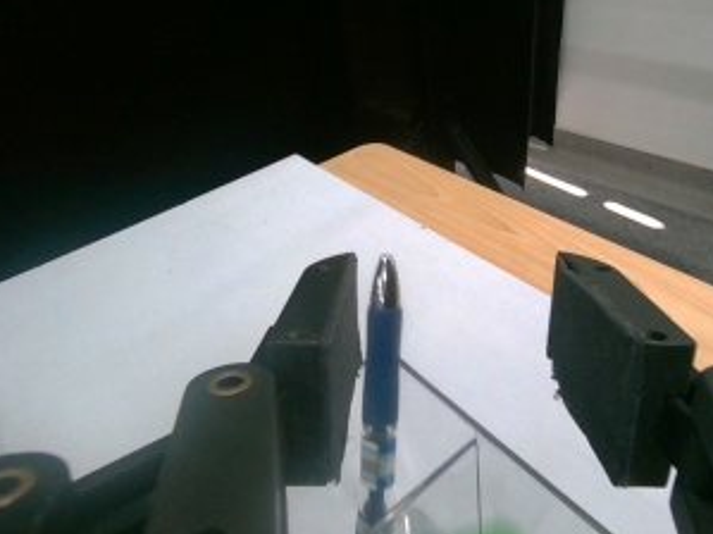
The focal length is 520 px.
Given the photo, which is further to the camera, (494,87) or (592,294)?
(494,87)

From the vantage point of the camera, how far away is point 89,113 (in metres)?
0.900

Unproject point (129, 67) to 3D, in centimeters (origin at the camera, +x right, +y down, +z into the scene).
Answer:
(-37.9, -33.7, 91.5)

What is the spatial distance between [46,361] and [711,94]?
157.2 cm

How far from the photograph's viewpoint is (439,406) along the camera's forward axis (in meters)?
0.154

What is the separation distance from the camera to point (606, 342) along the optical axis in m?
0.077

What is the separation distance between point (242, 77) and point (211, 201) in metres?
0.659

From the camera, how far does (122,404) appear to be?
1.029 ft

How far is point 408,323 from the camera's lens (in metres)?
0.325

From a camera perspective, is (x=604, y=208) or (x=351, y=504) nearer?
(x=351, y=504)

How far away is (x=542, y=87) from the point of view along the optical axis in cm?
168.5

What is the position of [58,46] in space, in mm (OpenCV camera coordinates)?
(-454, -339, 841)

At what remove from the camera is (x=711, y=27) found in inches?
47.90

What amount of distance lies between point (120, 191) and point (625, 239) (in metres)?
1.216

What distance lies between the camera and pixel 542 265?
373 mm

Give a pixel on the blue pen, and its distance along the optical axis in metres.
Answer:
[382, 339], 0.158 metres

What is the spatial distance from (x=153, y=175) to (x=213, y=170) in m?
0.121

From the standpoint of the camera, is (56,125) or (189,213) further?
(56,125)
